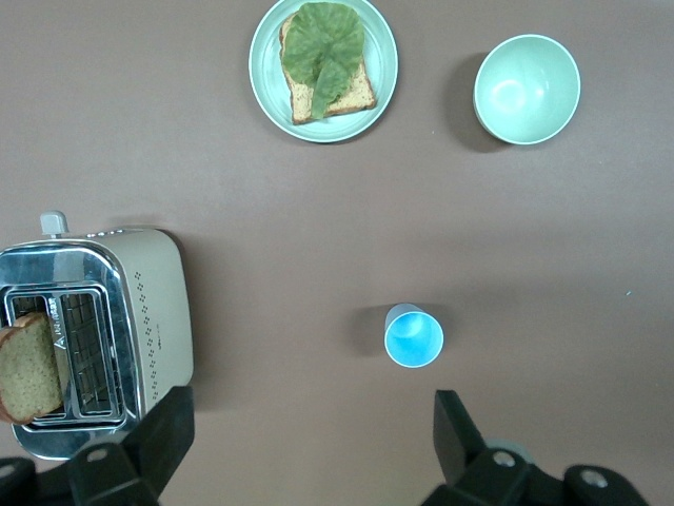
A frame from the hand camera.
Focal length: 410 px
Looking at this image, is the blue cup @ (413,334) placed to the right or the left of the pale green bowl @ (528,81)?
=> left
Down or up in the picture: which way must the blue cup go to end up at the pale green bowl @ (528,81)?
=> up
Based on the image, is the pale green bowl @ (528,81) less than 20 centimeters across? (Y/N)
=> Y
